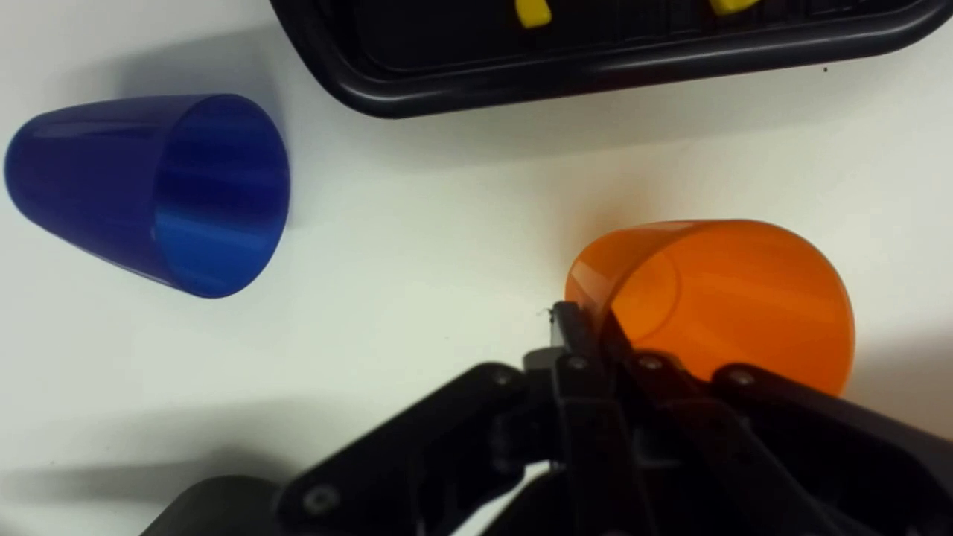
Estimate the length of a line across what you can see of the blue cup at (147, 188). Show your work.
Actual size ~ 6.4 cm
Edges: (147, 97), (147, 278)
Size in the image = 278 - 97 = 181 px
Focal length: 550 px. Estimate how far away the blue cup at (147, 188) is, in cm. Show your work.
Distance from the camera = focal length * actual size / size in the image = 550 * 6.4 / 181 = 19.4 cm
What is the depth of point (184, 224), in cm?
21.5
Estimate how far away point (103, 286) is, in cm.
26.7
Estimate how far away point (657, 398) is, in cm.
11.1
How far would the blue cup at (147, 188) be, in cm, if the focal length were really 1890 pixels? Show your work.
Distance from the camera = focal length * actual size / size in the image = 1890 * 6.4 / 181 = 66.8 cm
